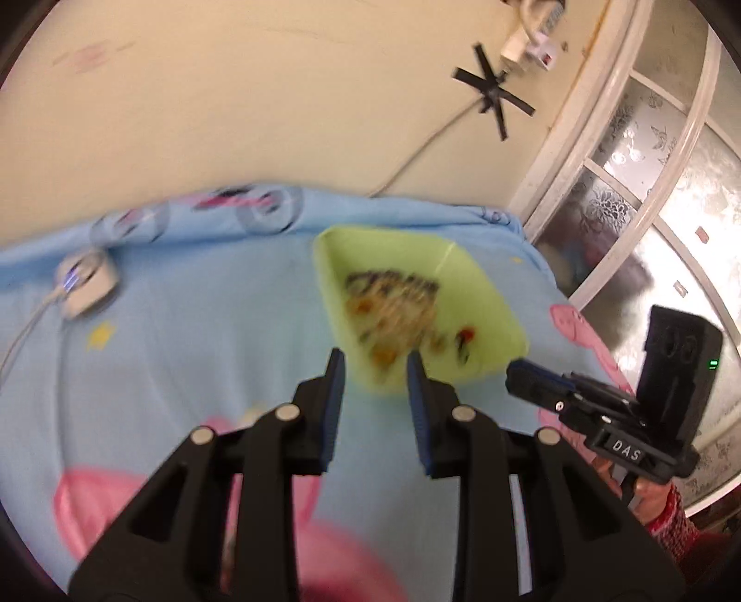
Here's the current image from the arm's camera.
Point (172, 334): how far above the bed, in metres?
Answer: approximately 0.000 meters
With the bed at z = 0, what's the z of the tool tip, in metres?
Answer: approximately 0.088 meters
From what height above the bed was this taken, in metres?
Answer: approximately 0.199 meters
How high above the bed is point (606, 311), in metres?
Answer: approximately 0.017 meters
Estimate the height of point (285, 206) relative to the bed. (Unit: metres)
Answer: approximately 0.032 meters
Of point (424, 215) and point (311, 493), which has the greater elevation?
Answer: point (424, 215)
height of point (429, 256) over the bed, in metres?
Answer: approximately 0.030 meters
